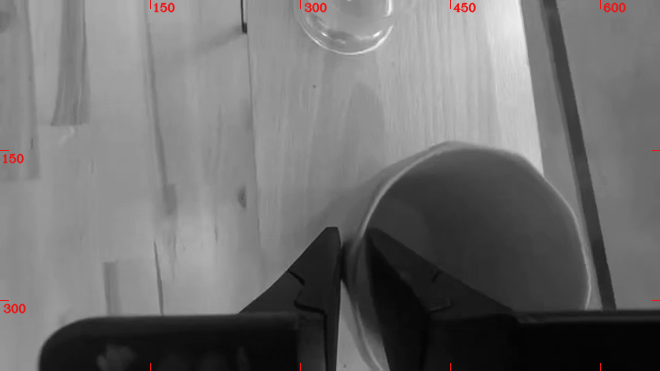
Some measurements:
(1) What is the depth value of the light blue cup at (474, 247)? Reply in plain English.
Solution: The depth is 153mm.
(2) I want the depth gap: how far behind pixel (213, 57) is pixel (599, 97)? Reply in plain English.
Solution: by 1047mm
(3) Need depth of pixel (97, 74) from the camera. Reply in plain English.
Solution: Around 317mm.
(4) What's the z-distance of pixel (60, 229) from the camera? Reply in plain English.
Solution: 297mm from the camera.
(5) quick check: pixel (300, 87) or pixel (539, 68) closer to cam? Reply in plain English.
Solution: That's pixel (300, 87).
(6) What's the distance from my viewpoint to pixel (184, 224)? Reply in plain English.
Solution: Its depth is about 320mm.
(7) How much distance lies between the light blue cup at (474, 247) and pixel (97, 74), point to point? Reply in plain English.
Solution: Around 357mm, point to point.
